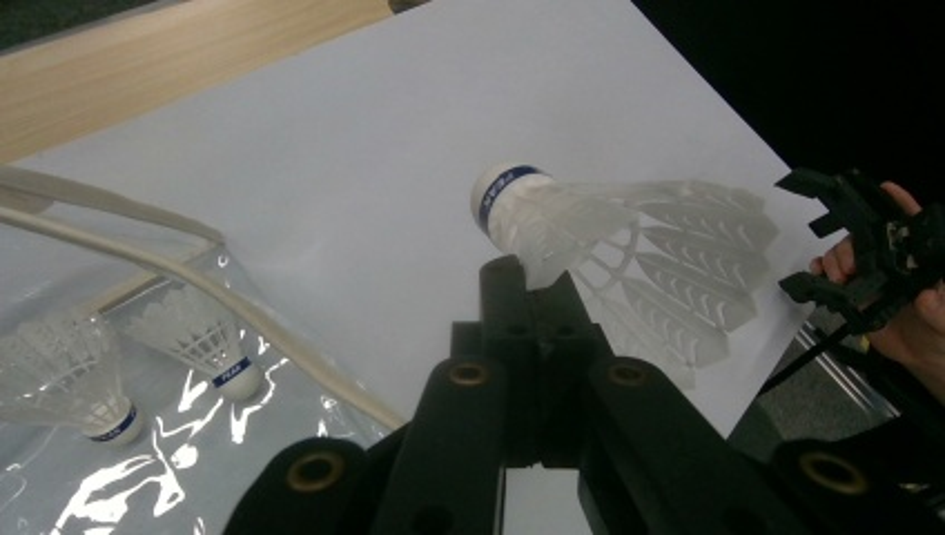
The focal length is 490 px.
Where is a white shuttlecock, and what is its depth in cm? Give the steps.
Location: (61, 382)
Edge pixels: (71, 313), (71, 424)
Apparent span = 424 − 313 = 111 px
True span ≈ 5.8 cm
Distance = focal length × true span / apparent span = 490 × 5.8 / 111 = 25.6 cm
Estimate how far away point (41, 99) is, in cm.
35.9
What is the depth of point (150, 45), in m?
0.40
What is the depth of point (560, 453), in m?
0.08
